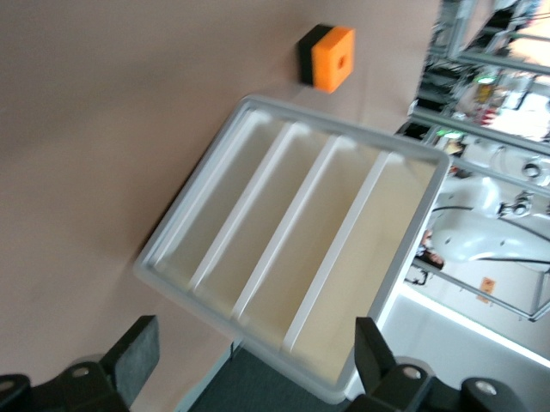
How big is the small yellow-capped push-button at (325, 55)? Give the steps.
Actual span: about 10.2 cm
Edges: (324, 90), (327, 26)
Span in pixels = sqrt((327 - 324)^2 + (90 - 26)^2) = 64 px
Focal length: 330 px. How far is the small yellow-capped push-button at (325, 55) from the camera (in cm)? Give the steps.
Depth = focal length * actual span / span in pixels = 330 * 10.2 / 64 = 52.6 cm
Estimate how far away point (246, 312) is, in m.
0.371
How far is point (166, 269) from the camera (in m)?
0.425
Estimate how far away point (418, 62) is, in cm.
118.5
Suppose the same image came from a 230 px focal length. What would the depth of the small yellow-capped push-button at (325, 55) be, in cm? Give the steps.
Depth = focal length * actual span / span in pixels = 230 * 10.2 / 64 = 36.7 cm
